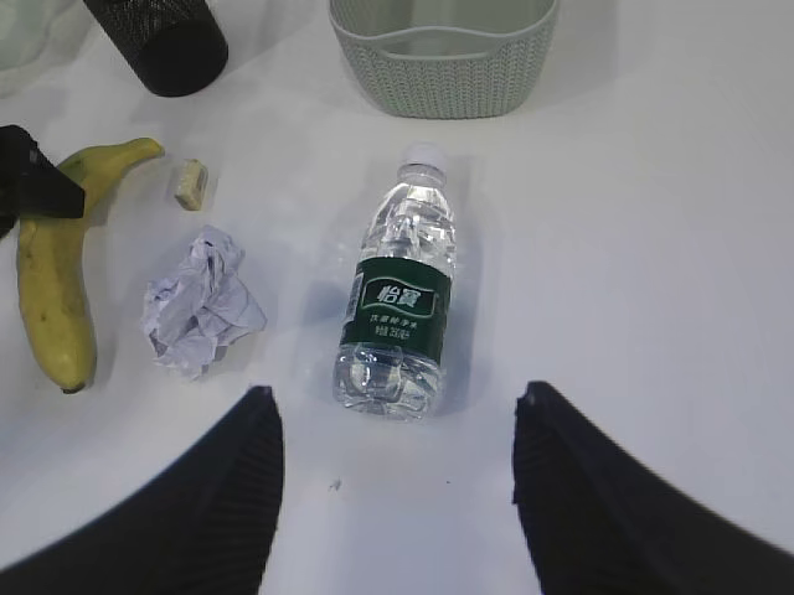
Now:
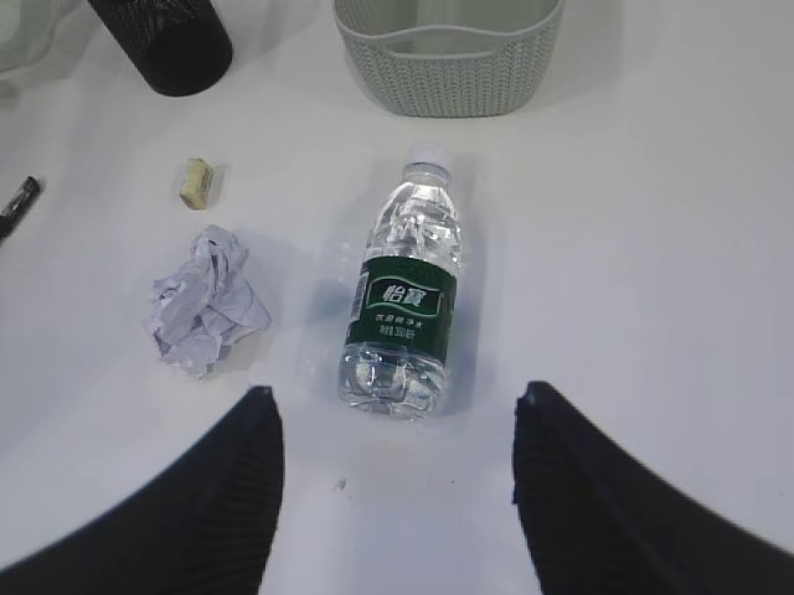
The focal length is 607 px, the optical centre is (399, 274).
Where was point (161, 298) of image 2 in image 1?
[157, 298]
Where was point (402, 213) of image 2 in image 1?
[397, 214]
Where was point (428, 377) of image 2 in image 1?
[423, 377]
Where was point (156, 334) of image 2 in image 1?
[152, 335]
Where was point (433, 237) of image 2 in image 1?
[428, 238]
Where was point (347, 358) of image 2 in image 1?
[342, 359]
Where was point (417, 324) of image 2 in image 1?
[412, 324]
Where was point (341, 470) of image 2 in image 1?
[337, 470]
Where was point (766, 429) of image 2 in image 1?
[759, 428]
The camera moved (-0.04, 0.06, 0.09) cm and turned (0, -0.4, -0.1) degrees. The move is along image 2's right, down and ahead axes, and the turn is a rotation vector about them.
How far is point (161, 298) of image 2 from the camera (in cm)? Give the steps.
Same point in image 1: (157, 298)
Lens distortion: small
Corrected for the turn = (157, 298) rotated by (0, 0.4, 0.1) degrees = (162, 298)
Shift in x = 162 - 161 = 1 px, too small to triangulate
Estimated depth ~ 38.3 cm
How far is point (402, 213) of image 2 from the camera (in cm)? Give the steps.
Same point in image 1: (397, 214)
Lens distortion: small
Corrected for the turn = (397, 214) rotated by (0, 0.4, 0.1) degrees = (401, 214)
Shift in x = 401 - 402 = -1 px, too small to triangulate
Estimated depth ~ 37.3 cm
